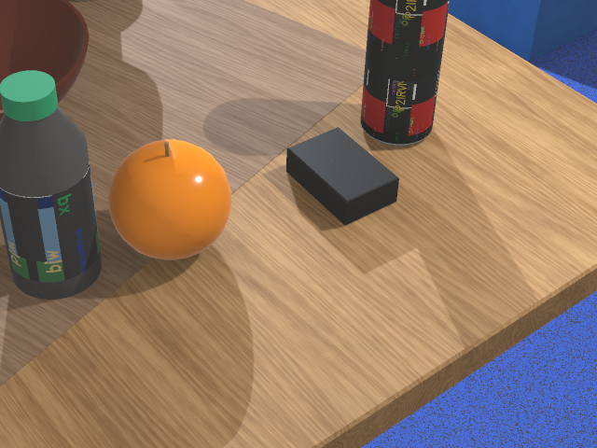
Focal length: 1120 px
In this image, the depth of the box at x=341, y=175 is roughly 75 centimetres.
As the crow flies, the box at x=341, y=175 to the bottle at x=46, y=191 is 21 centimetres.
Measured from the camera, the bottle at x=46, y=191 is 63 centimetres away.
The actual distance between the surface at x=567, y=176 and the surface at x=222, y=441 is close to 33 centimetres.
